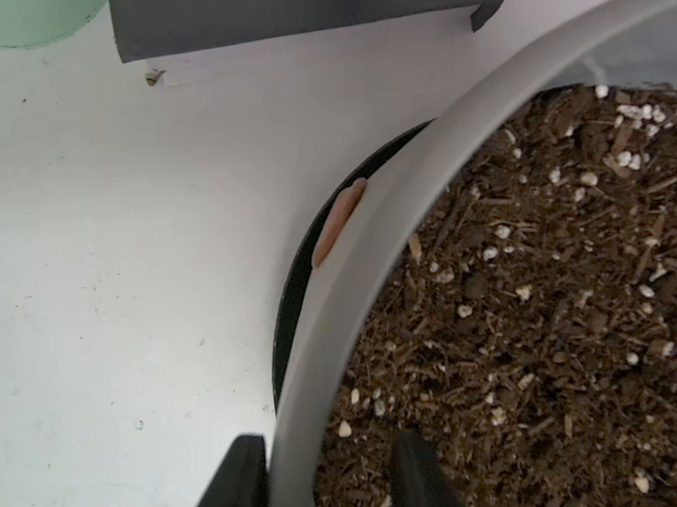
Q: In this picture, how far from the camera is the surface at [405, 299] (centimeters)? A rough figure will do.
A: 15
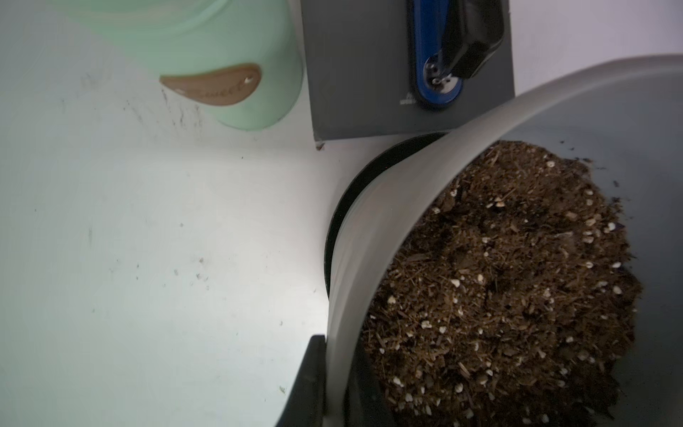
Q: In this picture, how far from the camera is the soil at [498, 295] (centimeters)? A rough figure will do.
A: 13
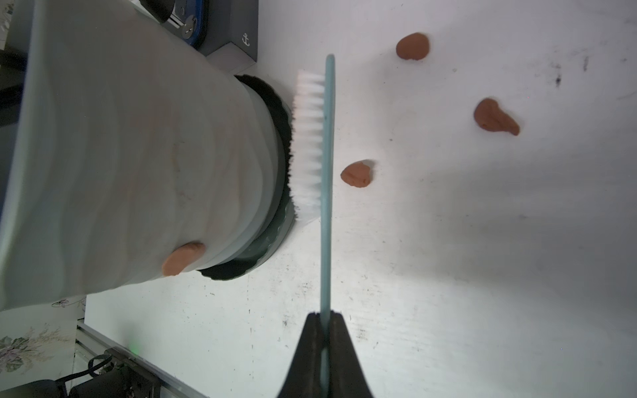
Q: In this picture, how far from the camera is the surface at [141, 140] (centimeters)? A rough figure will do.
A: 12
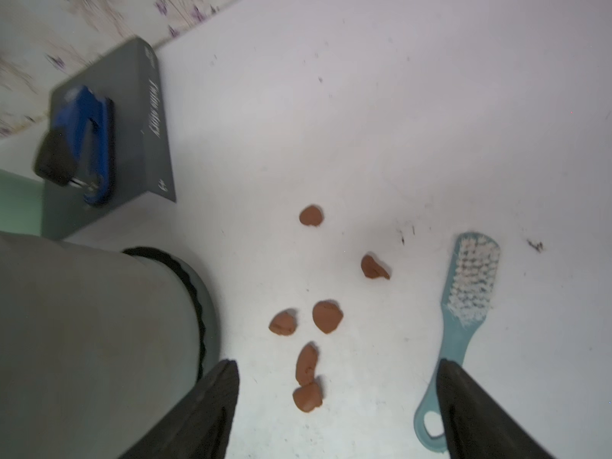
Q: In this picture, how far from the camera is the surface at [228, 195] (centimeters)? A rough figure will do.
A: 30
